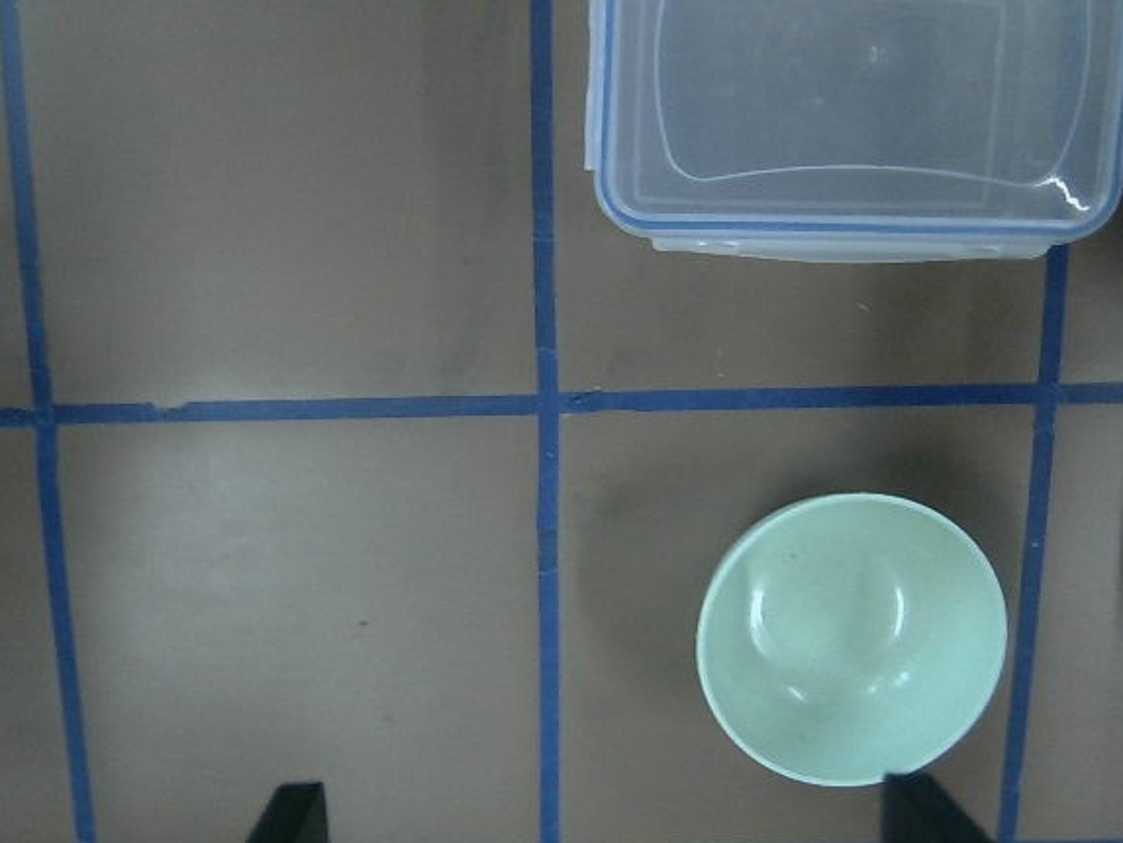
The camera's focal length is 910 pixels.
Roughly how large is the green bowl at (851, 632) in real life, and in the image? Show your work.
Actual span ~ 13.3 cm
Edges: (698, 640), (1004, 640)
Span in the image = 1004 - 698 = 306 px
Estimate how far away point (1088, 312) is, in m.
0.424
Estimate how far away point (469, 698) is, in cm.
46.4
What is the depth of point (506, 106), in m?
0.414
